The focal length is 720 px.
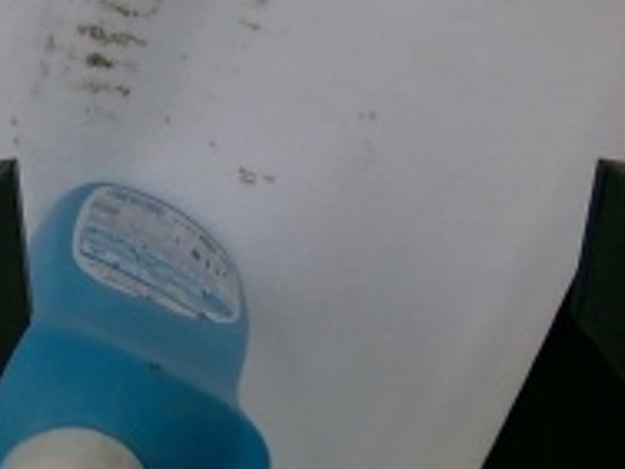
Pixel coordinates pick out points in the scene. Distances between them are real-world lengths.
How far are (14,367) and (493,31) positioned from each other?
0.809 ft

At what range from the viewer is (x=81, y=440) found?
0.479ft

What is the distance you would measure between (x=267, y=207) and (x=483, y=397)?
0.145m

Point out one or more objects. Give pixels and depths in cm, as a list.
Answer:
- blue bottle (144, 350): 17.5 cm

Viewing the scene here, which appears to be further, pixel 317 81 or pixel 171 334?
pixel 317 81

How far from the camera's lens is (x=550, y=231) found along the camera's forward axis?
0.350 m

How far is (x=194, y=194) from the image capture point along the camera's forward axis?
1.041 ft

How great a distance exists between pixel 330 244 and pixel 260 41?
0.096 metres

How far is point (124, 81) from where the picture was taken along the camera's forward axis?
0.299 m

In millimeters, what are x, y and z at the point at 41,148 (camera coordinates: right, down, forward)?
(-117, -37, 300)

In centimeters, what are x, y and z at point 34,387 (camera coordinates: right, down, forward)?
(-6.1, 3.3, 15.4)

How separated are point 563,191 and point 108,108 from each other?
21.0cm

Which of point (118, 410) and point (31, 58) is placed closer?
point (118, 410)

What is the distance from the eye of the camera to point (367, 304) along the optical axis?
34.5 cm

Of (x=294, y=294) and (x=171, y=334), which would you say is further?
(x=294, y=294)

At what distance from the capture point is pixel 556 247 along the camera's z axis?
0.353 metres

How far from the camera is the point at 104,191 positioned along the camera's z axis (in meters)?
0.292

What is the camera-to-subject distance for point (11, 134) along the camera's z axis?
0.974 ft
